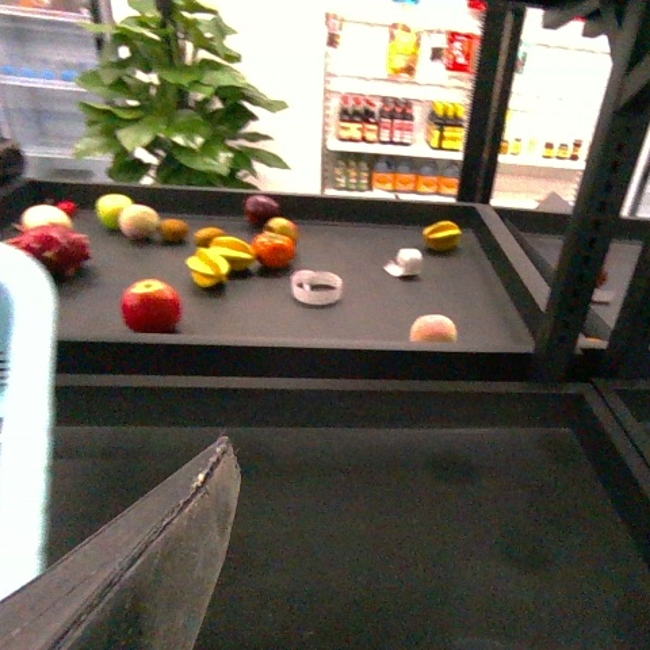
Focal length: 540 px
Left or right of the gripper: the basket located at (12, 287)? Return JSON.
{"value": "left"}
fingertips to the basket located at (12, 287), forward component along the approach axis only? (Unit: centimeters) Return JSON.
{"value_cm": 16.1}
